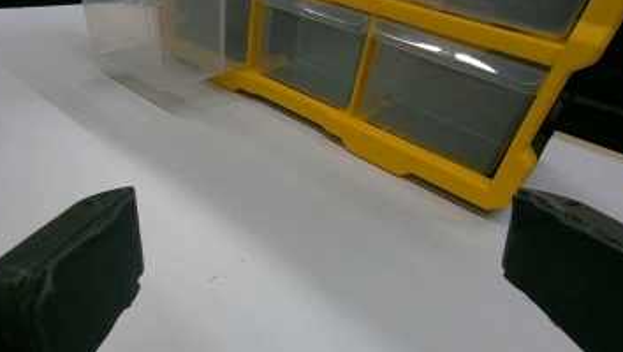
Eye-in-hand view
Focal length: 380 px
organiser position in the image - (446,155)
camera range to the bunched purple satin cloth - No bunched purple satin cloth in this image.
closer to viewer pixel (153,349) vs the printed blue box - Can't see any printed blue box.
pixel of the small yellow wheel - No small yellow wheel visible.
depth reading for the pulled-out drawer - 0.286 m.
